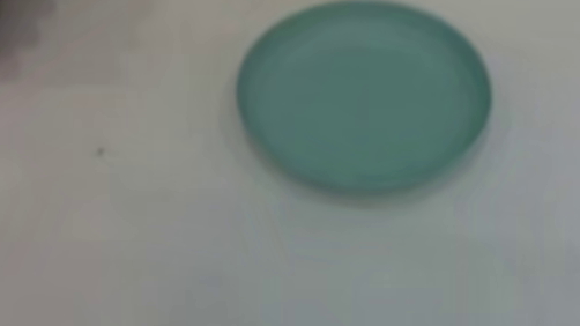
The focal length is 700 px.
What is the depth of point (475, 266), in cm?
50.2
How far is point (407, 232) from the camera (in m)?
0.52
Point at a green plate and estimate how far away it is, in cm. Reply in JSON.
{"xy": [364, 95], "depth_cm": 57.6}
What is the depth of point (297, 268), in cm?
50.0
